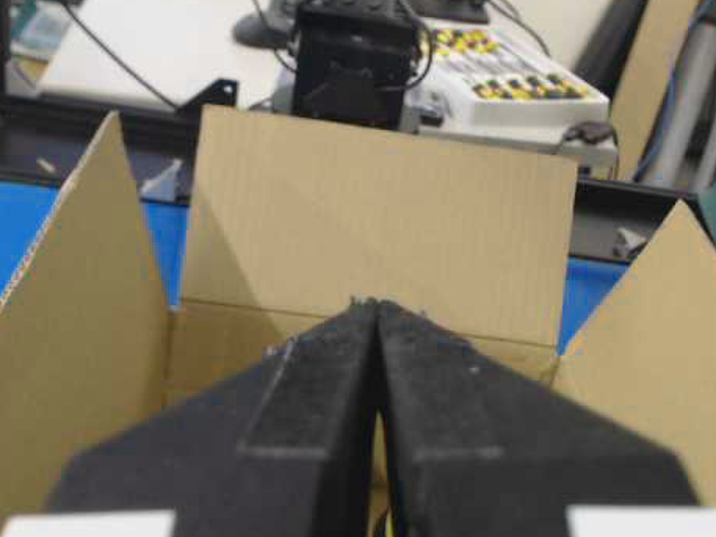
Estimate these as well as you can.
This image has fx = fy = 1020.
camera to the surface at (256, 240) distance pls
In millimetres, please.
411 millimetres

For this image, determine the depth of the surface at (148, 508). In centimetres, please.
8.6 centimetres

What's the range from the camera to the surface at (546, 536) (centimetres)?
8.1 centimetres

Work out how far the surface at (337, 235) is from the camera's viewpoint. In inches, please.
16.2 inches

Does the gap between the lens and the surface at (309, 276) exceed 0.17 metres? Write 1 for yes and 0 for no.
1

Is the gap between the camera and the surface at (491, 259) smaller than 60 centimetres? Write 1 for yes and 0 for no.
1

